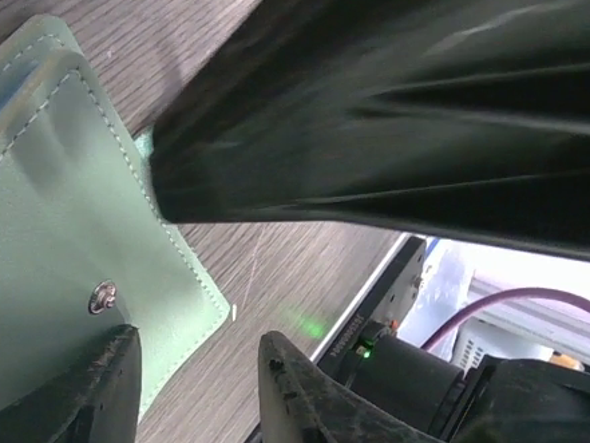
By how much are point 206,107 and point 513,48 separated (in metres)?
0.038

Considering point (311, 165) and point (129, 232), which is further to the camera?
point (129, 232)

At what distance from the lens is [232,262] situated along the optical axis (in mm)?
208

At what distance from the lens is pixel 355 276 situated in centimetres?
33.7

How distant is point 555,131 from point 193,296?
4.13 inches

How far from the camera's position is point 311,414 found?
0.085 meters

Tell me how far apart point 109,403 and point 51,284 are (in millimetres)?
29

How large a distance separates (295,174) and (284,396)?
37 millimetres

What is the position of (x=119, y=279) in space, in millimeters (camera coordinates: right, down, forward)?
(-40, 13, 128)

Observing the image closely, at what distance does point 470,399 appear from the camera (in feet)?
1.094

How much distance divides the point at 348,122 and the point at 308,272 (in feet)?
0.659

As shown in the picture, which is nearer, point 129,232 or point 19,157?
point 19,157

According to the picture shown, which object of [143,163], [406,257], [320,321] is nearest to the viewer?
[143,163]

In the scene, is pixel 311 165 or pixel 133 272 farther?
pixel 133 272

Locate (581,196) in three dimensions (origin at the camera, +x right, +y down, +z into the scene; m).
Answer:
(0.041, -0.003, 0.092)

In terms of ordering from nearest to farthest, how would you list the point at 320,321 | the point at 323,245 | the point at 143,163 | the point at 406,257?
1. the point at 143,163
2. the point at 323,245
3. the point at 320,321
4. the point at 406,257

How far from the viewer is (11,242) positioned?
0.317 feet

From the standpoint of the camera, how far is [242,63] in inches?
3.05

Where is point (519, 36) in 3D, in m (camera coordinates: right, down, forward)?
(0.024, -0.020, 0.069)

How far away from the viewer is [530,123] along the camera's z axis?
76mm

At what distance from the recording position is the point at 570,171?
0.305ft

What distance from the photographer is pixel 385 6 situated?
0.065m
